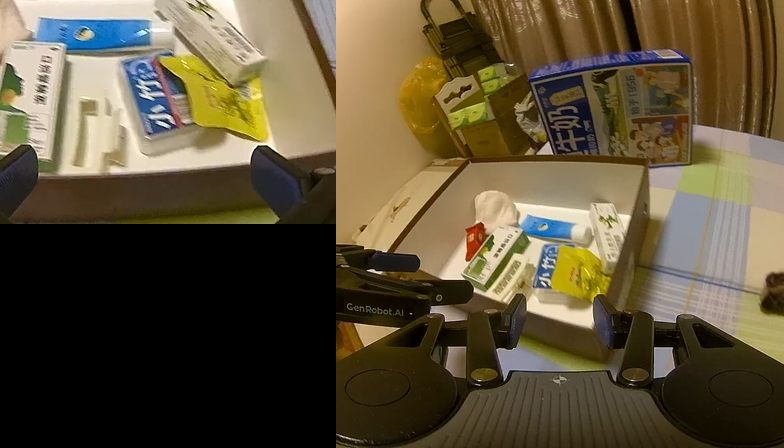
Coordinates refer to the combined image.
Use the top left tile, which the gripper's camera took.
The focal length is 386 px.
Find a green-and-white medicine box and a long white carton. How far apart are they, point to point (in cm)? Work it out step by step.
Green-and-white medicine box: pixel (28, 106), depth ≈ 30.5 cm
Long white carton: pixel (209, 32), depth ≈ 35.5 cm
Gap across the image ≈ 16.8 cm
Depth gap = 35.5 - 30.5 = 5.0 cm
Straight-line distance = sqrt(gap across the image^2 + depth gap^2) = sqrt(16.8^2 + 5.0^2) = 17.5 cm
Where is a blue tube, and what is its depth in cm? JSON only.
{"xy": [98, 34], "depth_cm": 38.2}
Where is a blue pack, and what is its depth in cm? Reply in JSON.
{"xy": [154, 101], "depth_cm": 31.7}
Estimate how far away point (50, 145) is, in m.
0.287
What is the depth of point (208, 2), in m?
0.396
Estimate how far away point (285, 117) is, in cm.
31.3
